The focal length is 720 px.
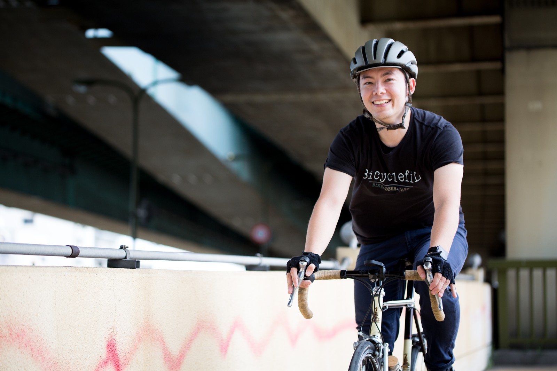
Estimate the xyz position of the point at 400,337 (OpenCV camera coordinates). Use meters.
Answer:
(1.09, 1.35, 6.38)

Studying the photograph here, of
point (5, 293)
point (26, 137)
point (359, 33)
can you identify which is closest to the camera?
point (5, 293)

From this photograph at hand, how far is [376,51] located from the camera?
361 cm

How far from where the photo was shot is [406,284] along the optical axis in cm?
402

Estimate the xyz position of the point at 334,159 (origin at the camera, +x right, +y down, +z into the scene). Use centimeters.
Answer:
(30, -14, 380)

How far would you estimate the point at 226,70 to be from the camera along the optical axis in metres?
20.4

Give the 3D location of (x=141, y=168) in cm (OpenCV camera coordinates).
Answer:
(-617, -78, 3244)

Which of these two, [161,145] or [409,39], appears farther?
[161,145]

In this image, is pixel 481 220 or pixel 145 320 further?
pixel 481 220

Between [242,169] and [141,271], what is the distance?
28.9m

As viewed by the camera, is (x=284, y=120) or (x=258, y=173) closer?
(x=284, y=120)

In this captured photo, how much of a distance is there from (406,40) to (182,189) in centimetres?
1768

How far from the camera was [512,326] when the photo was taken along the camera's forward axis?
1234cm

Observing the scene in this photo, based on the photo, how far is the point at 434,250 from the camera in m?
3.11

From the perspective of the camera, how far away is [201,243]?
4484 centimetres

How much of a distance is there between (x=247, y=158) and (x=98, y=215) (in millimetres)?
7054

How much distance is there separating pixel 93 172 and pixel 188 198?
688cm

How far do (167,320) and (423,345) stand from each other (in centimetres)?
145

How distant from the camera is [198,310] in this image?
379cm

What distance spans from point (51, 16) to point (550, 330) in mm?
13444

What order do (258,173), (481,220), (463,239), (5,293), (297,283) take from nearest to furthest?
(5,293), (297,283), (463,239), (258,173), (481,220)

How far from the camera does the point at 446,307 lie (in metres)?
3.69

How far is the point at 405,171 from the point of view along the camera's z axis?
3.76 m
